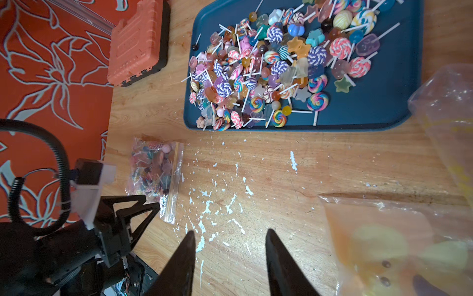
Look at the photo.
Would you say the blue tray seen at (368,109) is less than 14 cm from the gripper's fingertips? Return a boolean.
false
